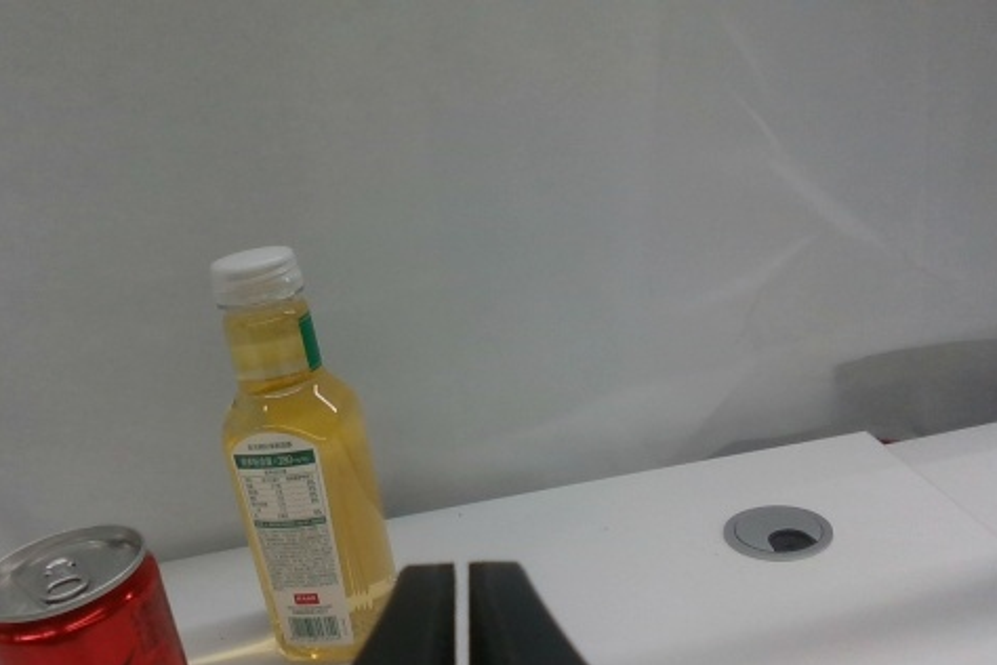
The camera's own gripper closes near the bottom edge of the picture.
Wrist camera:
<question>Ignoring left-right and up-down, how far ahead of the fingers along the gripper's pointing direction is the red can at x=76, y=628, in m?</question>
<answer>0.16</answer>
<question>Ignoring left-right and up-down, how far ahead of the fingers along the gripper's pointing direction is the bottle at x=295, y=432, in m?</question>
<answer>0.30</answer>
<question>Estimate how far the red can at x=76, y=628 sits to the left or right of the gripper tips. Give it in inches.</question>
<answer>5 left</answer>
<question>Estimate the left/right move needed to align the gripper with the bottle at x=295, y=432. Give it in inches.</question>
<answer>3 left</answer>
